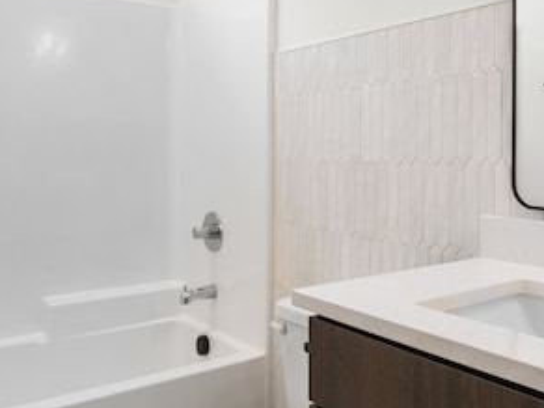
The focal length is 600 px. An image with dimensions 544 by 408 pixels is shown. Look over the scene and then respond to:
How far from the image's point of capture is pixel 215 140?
2.56 metres

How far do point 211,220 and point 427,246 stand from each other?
118 centimetres

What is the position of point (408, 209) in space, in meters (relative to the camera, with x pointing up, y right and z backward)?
(-0.01, 0.39, -1.65)

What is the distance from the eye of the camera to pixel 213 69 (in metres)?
2.56

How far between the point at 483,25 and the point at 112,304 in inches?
77.3

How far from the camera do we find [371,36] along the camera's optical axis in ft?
5.69

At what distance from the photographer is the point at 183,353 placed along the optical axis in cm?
270

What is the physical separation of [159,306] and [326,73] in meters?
1.41

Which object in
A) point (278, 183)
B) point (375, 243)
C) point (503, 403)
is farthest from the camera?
point (278, 183)

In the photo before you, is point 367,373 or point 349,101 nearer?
point 367,373

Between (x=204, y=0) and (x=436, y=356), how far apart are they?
216 centimetres

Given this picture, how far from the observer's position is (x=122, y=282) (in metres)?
2.79

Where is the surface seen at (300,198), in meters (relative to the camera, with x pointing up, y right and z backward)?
(0.02, 0.11, -2.08)

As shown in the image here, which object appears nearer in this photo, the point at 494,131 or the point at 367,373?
the point at 367,373

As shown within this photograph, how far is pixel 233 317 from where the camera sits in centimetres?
243

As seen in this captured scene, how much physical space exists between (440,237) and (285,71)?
89 centimetres

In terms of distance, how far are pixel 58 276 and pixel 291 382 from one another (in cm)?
134

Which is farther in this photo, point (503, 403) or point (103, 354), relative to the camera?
point (103, 354)

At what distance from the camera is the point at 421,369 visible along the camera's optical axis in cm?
86

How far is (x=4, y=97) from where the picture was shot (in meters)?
2.51

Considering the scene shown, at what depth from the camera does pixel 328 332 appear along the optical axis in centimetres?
105

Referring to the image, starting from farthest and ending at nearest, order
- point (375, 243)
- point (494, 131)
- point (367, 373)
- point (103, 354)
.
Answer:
point (103, 354) → point (375, 243) → point (494, 131) → point (367, 373)

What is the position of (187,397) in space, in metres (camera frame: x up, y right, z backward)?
(-0.63, -0.27, -2.08)
